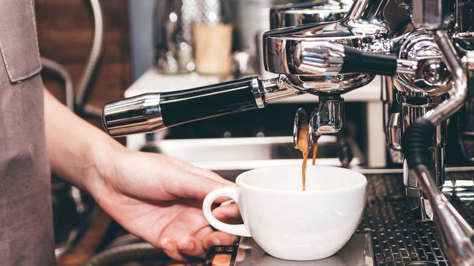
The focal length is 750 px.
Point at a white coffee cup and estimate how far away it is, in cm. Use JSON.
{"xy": [295, 209], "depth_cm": 52.8}
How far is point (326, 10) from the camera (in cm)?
61.5
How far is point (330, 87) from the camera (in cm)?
52.0
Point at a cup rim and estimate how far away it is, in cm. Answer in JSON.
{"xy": [333, 190], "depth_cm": 52.7}
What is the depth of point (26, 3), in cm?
68.2
